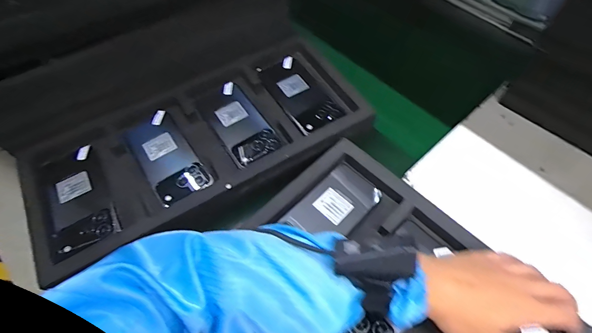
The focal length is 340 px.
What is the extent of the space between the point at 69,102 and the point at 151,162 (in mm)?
184

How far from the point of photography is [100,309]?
10.11 inches

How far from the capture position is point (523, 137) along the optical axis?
52.2 cm

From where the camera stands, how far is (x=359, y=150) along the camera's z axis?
0.475 meters

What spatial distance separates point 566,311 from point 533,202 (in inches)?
8.77

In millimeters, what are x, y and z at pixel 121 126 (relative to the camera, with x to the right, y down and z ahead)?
(-294, -67, 568)

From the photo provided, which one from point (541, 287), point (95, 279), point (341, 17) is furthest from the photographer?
point (341, 17)

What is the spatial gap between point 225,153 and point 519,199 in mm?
448

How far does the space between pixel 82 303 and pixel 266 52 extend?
490mm

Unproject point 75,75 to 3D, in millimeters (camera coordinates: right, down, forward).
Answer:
(-330, -136, 506)

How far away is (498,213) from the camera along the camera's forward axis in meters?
0.503

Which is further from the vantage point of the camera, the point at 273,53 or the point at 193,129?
the point at 273,53

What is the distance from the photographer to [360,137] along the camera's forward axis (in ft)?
1.743

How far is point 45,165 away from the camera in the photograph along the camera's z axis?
541 mm

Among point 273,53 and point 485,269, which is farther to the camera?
point 273,53

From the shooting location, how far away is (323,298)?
30.2cm

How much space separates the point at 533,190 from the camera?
1.665 feet

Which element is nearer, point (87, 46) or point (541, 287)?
point (541, 287)

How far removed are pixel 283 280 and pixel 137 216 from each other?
9.28 inches

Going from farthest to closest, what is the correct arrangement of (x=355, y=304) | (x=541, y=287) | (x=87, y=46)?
(x=87, y=46), (x=541, y=287), (x=355, y=304)

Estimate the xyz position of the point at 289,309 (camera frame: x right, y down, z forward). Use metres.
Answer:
(-0.005, 0.125, 0.297)

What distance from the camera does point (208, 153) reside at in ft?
1.718

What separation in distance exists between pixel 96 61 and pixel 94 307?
0.454m
